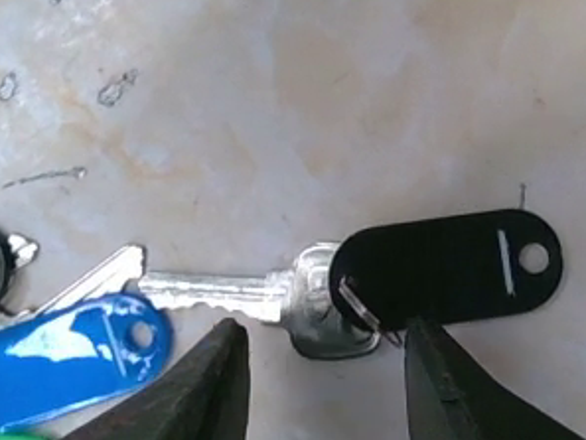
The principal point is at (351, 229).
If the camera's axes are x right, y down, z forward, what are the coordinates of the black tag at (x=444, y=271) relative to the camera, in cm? 1.9, 0.9, 16.1
